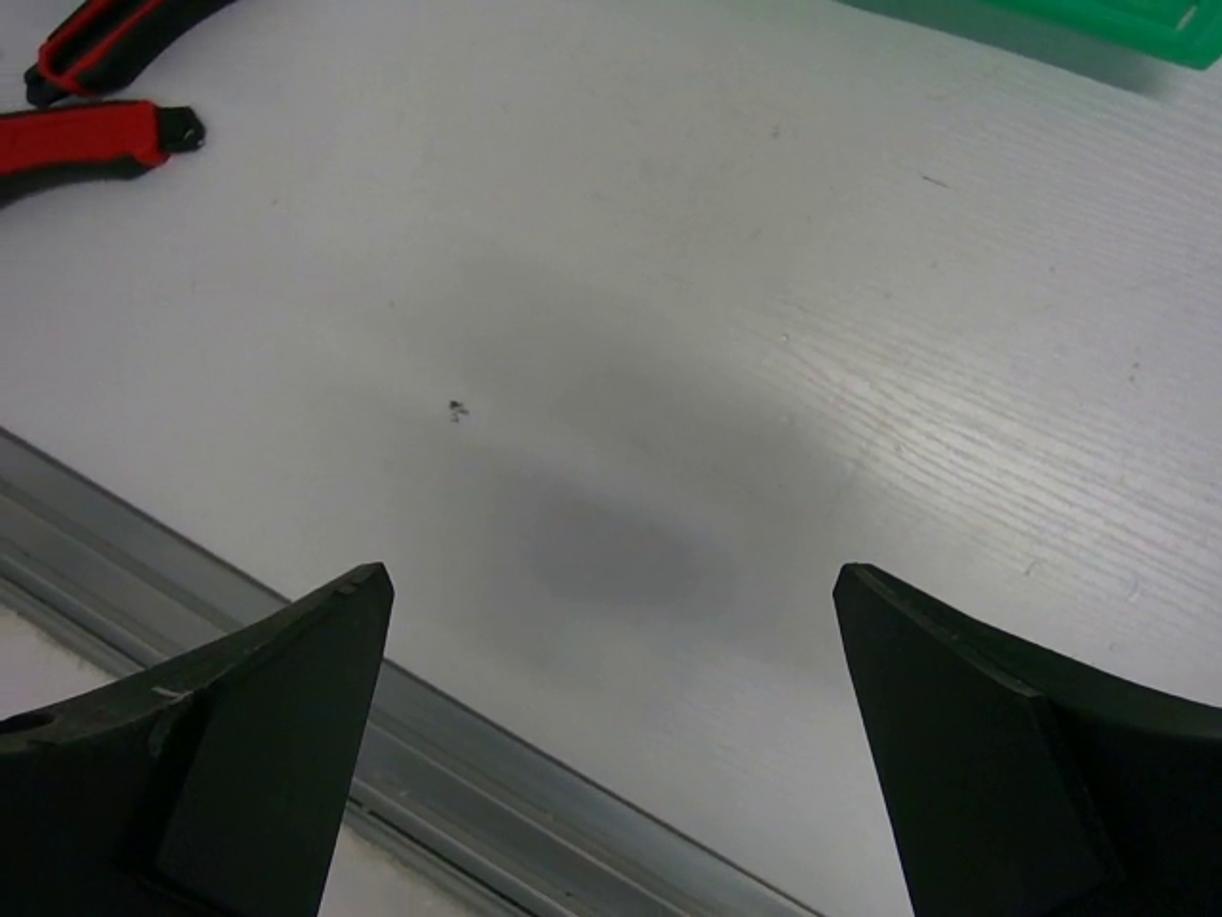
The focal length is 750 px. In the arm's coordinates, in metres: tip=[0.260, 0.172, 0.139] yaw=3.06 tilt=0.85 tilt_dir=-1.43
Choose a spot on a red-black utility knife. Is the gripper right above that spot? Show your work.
Red-black utility knife: pixel (65, 144)
Spot straight below the gripper: (709, 514)
Gap right in the image ≈ -0.289 m
Gap up in the image ≈ 0.168 m
Image right, in the arm's axes = (cos(yaw), sin(yaw)) = (cos(3.06), sin(3.06)) = (-0.997, 0.082)
Image up, in the arm's axes = (-sin(yaw), cos(yaw)) = (-0.082, -0.997)
Move = gap right × image right + gap up × image up = -0.289 × (-0.997, 0.082) + 0.168 × (-0.082, -0.997) = (0.274, -0.191) m
Goal = tip + move = (0.260, 0.172) + (0.274, -0.191) = (0.534, -0.019) m
Distance to move = √(0.274² + (-0.191)²) = 0.334 m
Lined up (within 0.02 m)? 0.334 ≥ 0.02, so no
